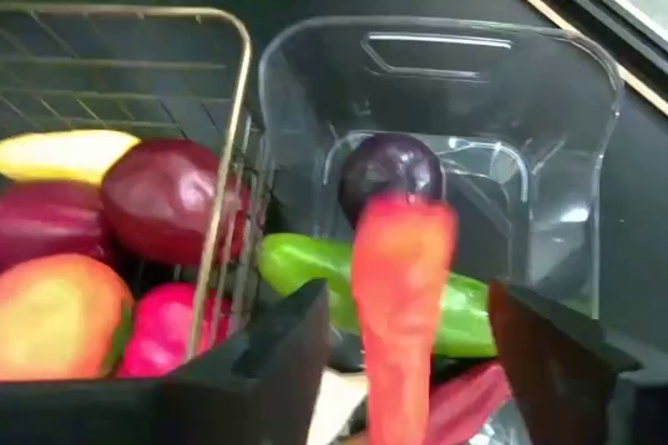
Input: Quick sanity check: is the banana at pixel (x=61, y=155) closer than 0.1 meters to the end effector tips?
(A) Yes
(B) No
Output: B
